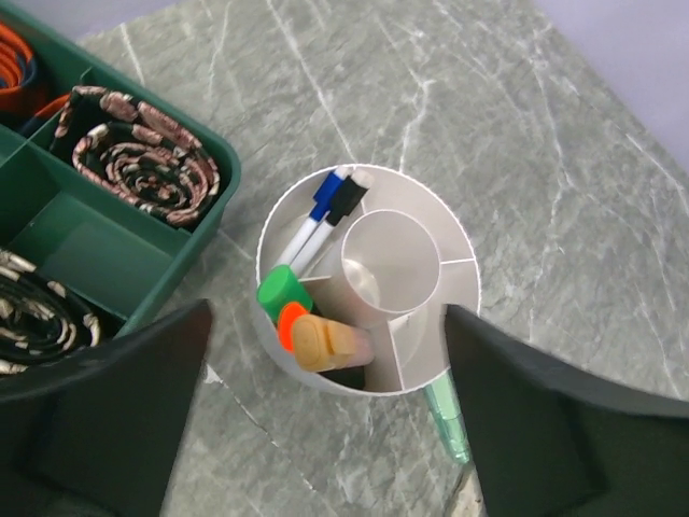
pixel [602, 123] vs pixel [121, 173] closest	pixel [121, 173]
pixel [647, 105] vs pixel [446, 88] closest	pixel [446, 88]
pixel [593, 371] vs pixel [406, 248] closest	pixel [406, 248]
